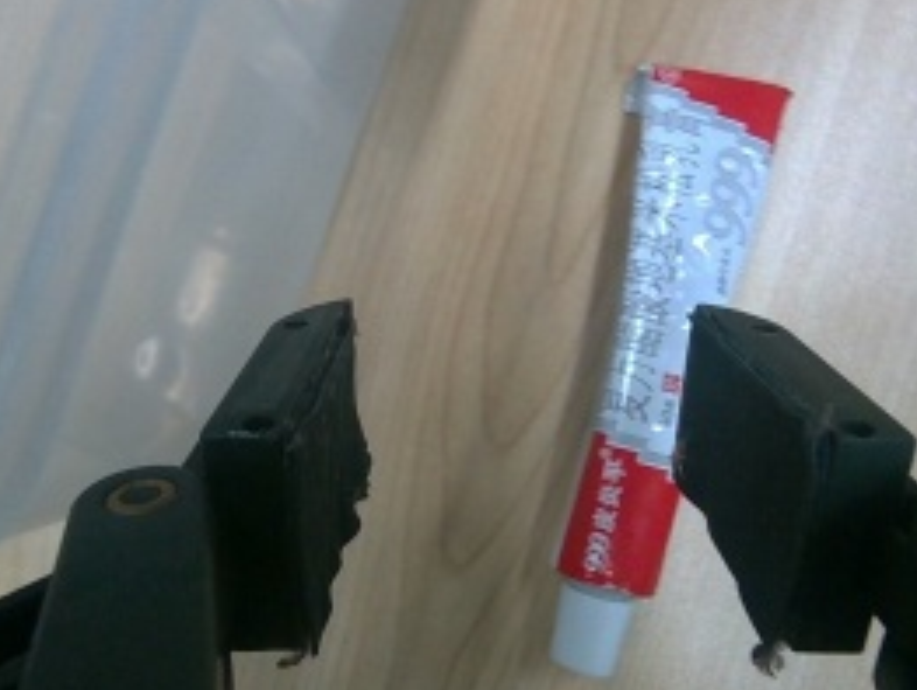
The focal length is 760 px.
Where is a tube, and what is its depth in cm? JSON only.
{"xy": [712, 113], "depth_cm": 16.1}
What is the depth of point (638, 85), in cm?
17.2
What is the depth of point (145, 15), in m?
0.185
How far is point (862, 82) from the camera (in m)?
0.167
